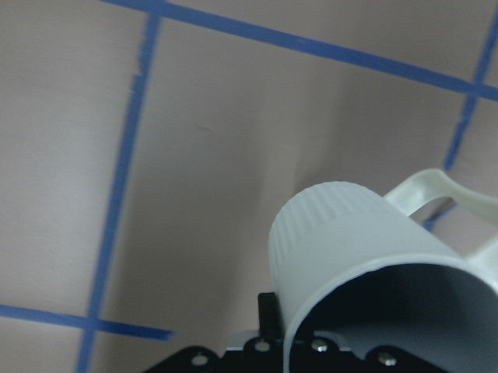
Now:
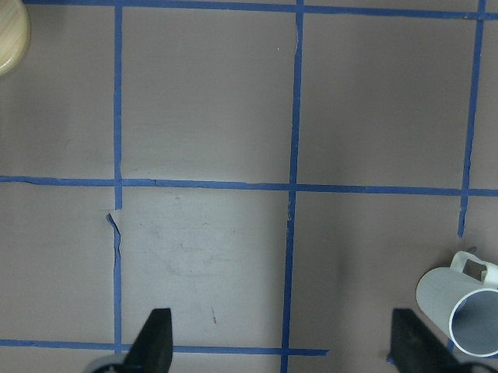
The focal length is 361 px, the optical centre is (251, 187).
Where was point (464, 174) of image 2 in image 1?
[480, 54]
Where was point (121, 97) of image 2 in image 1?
out of view
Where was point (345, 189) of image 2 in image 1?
[256, 34]
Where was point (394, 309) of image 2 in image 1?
on the gripper
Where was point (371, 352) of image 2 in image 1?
hidden
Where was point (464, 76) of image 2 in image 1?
out of view
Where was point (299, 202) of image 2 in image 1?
[160, 39]
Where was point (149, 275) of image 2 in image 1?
out of view
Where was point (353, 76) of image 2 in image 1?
out of view
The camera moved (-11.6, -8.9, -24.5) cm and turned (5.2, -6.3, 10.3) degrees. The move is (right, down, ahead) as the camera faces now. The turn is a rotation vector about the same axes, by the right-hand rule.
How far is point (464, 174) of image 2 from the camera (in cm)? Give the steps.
Match in image 1: (480, 54)
Lens distortion: small
Without the rotation = (480, 54) rotated by (-5.2, 6.3, -10.3) degrees = (504, 38)
Disparity in y = 38 - 174 = -136 px
Pixels from centre = 38 - 187 = -149 px
Depth = (focal length * move down - pixels from centre * move ahead) / disparity = (361 * (-8.9) - (-149) * (-24.5)) / (-136) = (-3212.9 - 3650.5) / (-136) = -6863.4 / (-136) = 50.5 cm
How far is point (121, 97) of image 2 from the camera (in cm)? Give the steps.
Match in image 1: out of view, so can't triangulate
Estimated depth ≈ 49.0 cm
